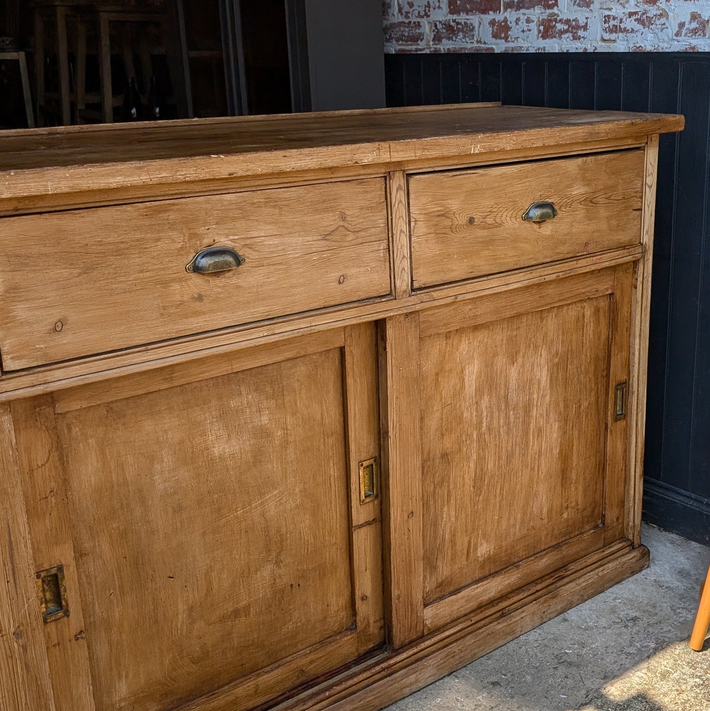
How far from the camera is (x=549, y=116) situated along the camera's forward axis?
1.87 meters

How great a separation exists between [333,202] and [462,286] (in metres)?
0.33

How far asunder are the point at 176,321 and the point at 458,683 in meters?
1.01

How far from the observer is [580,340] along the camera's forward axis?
1.89 meters

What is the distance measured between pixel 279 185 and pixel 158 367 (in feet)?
1.12

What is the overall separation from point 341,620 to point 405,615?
5.5 inches

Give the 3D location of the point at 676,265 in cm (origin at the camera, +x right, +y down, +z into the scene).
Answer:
(80, -23, 216)

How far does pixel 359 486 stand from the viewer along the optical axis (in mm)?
1630

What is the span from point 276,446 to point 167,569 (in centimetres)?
28

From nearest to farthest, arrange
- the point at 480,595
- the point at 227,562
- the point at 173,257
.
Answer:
the point at 173,257 → the point at 227,562 → the point at 480,595

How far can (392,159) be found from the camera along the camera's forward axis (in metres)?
1.43

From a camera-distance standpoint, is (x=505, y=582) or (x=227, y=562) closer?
(x=227, y=562)

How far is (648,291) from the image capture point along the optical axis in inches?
77.2

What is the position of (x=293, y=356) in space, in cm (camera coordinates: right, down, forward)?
(-11, 0, 149)

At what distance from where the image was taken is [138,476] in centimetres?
137

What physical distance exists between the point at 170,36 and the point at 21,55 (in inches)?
16.2

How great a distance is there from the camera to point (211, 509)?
1.46m

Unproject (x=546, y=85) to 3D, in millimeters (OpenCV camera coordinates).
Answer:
(513, -724, 2309)

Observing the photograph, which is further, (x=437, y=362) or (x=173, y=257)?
(x=437, y=362)

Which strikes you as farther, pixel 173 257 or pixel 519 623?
pixel 519 623

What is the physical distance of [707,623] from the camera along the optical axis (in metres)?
1.84

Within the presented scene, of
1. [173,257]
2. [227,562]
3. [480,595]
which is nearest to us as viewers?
[173,257]

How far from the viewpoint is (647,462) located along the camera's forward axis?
2348 millimetres
